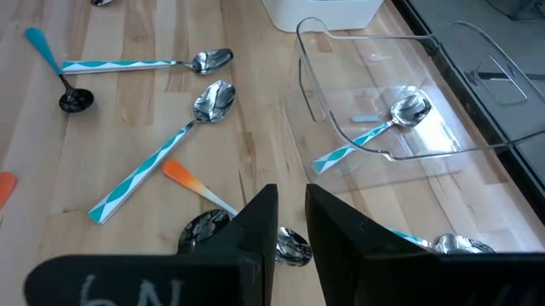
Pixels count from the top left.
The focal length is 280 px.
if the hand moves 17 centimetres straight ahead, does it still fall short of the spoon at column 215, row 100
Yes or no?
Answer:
yes
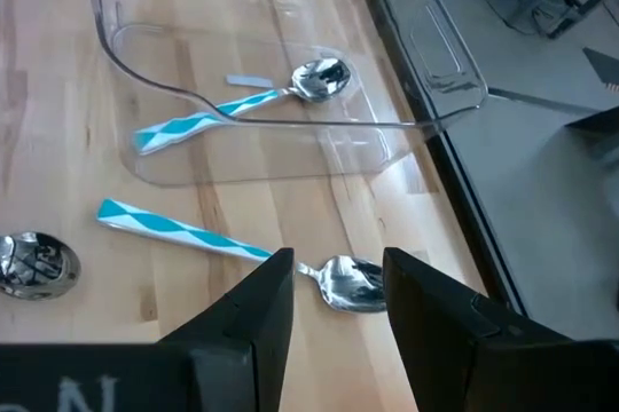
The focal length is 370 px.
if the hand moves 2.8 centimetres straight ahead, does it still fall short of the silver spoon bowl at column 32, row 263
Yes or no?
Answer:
yes
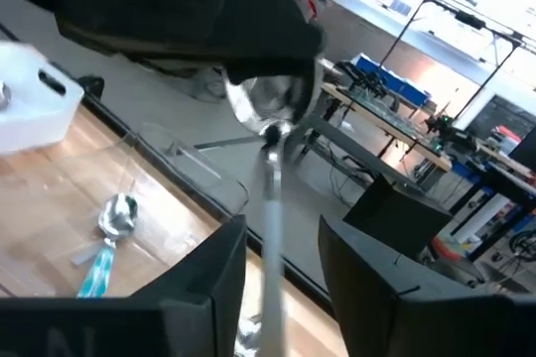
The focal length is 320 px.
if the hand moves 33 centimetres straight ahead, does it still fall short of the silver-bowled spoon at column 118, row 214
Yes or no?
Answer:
no
